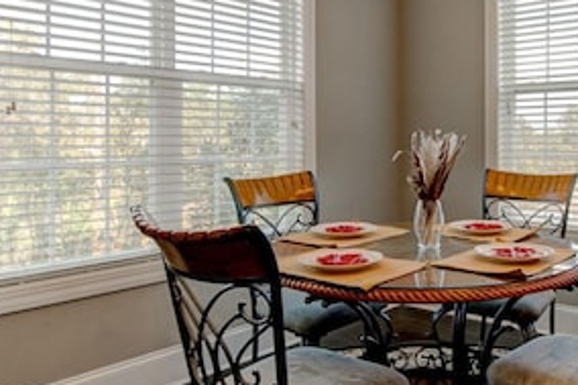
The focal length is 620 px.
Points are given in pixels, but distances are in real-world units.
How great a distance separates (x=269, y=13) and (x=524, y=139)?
1.76 m

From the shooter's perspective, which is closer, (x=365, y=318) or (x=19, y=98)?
(x=365, y=318)

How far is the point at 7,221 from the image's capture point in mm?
2840

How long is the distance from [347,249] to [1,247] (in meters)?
1.44

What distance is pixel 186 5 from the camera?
130 inches

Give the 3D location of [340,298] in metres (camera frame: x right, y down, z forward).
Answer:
(0.16, 0.30, 1.81)

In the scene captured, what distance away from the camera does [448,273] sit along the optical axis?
6.20 feet

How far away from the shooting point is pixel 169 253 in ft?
5.75

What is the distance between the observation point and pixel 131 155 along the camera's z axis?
10.4ft

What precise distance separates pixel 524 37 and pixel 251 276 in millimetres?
2862

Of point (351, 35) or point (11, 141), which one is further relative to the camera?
point (351, 35)

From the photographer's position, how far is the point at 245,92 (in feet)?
11.8

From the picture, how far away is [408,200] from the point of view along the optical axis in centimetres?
441

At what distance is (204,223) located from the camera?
346cm

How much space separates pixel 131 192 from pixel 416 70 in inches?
84.9

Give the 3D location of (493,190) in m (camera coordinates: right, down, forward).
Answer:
(1.11, -0.01, 3.23)

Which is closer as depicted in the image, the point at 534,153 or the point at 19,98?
the point at 19,98

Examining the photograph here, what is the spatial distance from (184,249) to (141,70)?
1768mm

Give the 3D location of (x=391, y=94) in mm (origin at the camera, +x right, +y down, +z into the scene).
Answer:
(742, -701, 4352)

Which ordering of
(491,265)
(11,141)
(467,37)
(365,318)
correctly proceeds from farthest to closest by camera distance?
1. (467,37)
2. (11,141)
3. (365,318)
4. (491,265)

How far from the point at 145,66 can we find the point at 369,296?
1916mm

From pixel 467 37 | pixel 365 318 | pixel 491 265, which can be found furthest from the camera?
pixel 467 37

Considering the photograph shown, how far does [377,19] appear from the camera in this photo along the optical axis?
13.8 ft
